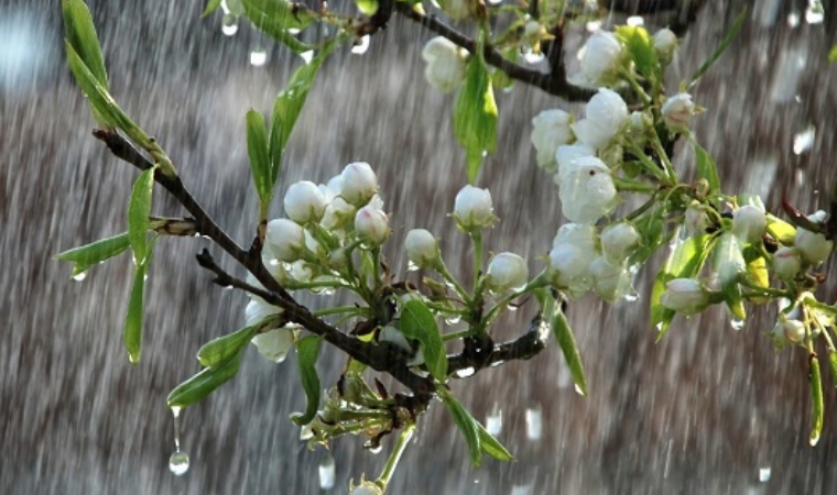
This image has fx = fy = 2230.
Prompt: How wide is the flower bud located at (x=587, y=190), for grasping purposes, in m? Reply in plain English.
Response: Measured across, the flower bud located at (x=587, y=190) comes to 0.020 m.

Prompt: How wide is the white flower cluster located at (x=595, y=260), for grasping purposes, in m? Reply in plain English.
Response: Measured across, the white flower cluster located at (x=595, y=260) comes to 0.026 m.

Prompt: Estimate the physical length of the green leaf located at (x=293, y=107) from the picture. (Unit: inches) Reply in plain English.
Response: The physical length of the green leaf located at (x=293, y=107) comes to roughly 2.0 in.

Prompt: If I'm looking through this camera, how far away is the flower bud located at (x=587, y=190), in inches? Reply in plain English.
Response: Looking through the camera, the flower bud located at (x=587, y=190) is about 26.3 in away.

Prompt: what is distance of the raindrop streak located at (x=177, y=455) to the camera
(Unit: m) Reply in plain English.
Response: The depth of the raindrop streak located at (x=177, y=455) is 0.839 m.

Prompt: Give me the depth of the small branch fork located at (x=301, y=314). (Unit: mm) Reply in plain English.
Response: The distance from the camera to the small branch fork located at (x=301, y=314) is 675 mm.

